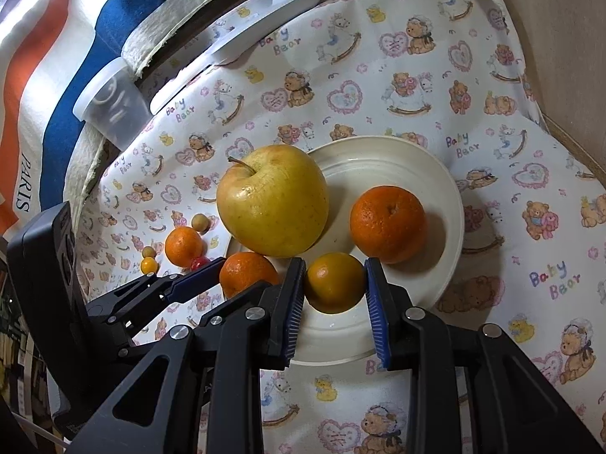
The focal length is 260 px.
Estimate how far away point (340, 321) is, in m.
0.15
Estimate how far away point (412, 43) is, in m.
0.20
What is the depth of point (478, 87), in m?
0.22
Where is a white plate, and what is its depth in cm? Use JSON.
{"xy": [354, 164], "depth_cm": 23.1}
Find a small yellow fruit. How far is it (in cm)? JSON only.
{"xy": [150, 266], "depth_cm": 28.7}
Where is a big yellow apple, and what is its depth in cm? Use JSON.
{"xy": [270, 196], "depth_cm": 16.2}
